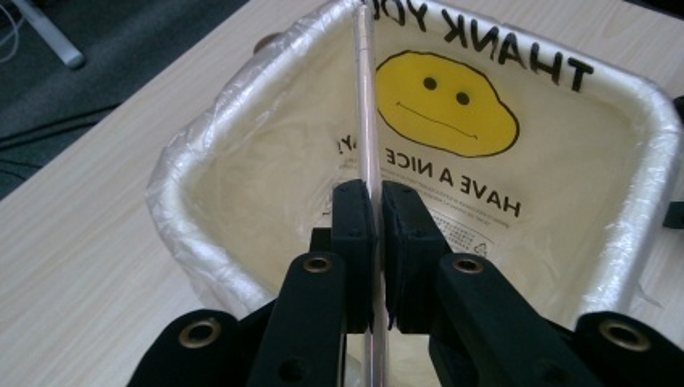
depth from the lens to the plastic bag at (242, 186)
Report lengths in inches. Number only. 7.3
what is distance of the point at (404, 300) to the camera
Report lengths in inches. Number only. 3.2
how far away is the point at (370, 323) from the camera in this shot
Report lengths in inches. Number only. 3.4
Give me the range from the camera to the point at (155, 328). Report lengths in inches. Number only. 10.3
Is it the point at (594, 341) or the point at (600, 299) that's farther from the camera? point at (600, 299)
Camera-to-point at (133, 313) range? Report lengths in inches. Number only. 10.5
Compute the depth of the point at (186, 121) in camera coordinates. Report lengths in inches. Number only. 13.6
